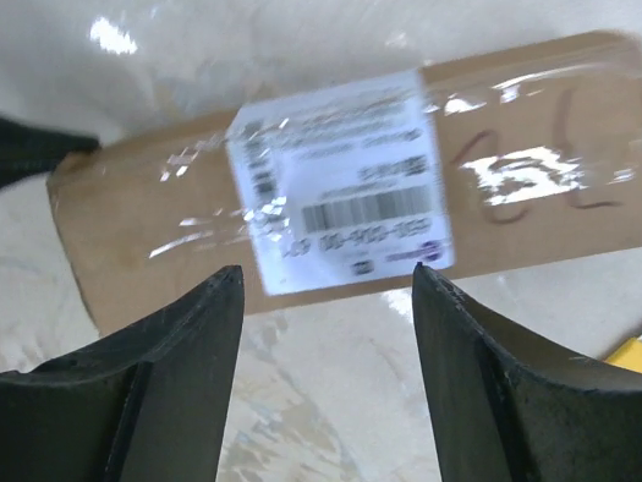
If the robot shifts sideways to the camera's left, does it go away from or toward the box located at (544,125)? Away from
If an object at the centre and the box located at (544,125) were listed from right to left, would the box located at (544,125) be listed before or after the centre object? Before
